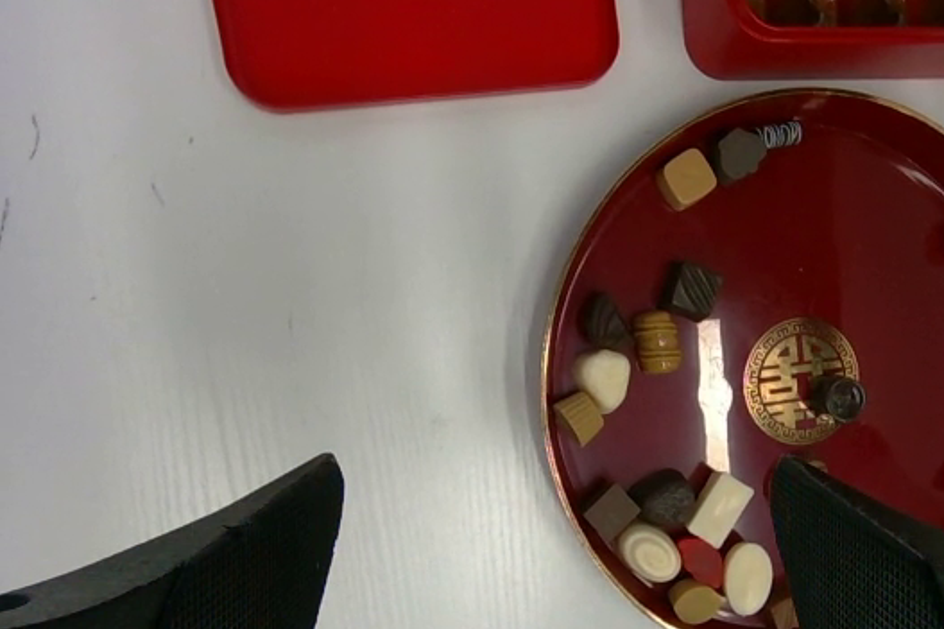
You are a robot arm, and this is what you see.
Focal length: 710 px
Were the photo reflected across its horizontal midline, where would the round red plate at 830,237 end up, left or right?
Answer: right
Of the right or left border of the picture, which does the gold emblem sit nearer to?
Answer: right
